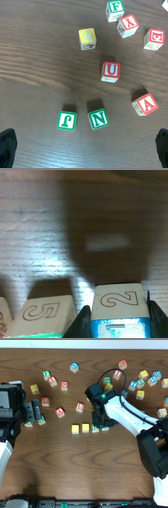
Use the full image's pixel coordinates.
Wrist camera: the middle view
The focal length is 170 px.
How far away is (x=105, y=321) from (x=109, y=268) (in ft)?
0.111

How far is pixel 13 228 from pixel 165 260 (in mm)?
89

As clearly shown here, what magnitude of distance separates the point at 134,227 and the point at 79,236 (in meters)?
0.031

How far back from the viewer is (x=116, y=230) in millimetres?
94

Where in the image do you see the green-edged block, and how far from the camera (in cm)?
(46, 312), 10.1 cm

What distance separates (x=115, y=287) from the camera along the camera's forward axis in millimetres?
103

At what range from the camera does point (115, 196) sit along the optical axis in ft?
0.285

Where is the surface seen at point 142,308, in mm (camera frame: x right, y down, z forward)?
(30, 28, 81)

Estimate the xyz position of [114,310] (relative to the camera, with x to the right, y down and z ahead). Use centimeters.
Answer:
(1.5, 2.9, 8.4)

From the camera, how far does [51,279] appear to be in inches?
4.30

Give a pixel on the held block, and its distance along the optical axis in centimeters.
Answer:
(117,300), 9.0 centimeters

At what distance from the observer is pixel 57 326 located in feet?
0.293

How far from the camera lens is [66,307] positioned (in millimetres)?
102

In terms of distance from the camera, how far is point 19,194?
3.60 inches

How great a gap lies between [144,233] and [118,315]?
47 mm

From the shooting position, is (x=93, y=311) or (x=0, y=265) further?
(x=0, y=265)

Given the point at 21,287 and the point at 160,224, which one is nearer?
the point at 160,224

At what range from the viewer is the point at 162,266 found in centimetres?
9.9
